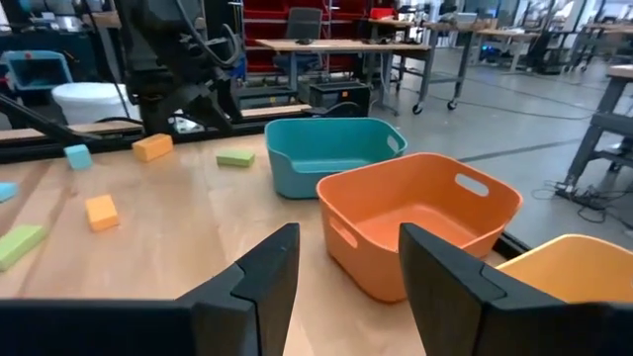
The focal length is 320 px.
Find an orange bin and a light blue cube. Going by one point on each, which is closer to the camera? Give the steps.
Orange bin: pixel (420, 189), depth ≈ 44.8 cm
Light blue cube: pixel (77, 153), depth ≈ 52.3 cm
Compare the depths: 44.8 < 52.3
Answer: orange bin
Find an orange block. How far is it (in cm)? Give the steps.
Location: (154, 146)
Edge pixels: (134, 155), (171, 138)
Span in pixels = sqrt((171 - 134)^2 + (155 - 138)^2) = 41 px
Physical span ≈ 6.9 cm
Depth = focal length * physical span / span in pixels = 320 * 6.9 / 41 = 53.9 cm
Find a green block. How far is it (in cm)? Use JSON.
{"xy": [25, 235], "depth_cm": 35.9}
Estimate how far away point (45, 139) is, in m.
0.578
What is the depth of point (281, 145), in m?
0.553
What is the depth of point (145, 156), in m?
0.558
